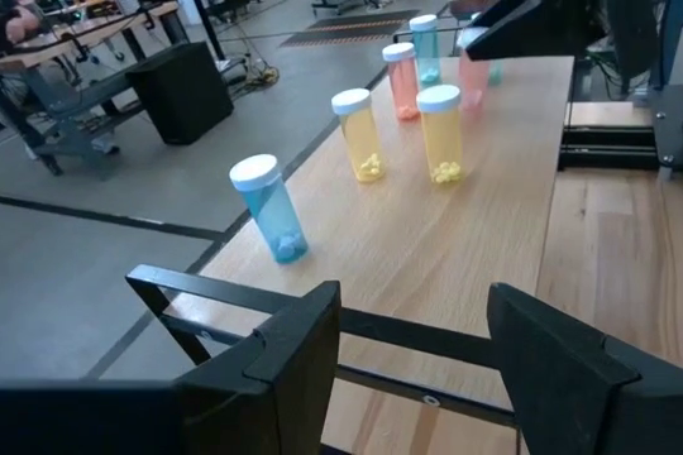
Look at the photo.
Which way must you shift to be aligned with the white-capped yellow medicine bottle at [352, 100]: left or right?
I'd say left.
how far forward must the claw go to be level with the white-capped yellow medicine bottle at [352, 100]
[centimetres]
18.1cm along the approach axis.
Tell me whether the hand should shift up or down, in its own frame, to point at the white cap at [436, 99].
Move up.
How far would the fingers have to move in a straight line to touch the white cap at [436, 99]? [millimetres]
I'd put it at 162mm.
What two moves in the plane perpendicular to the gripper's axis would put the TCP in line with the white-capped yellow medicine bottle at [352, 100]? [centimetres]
It's 3.2cm left and 4.4cm up.
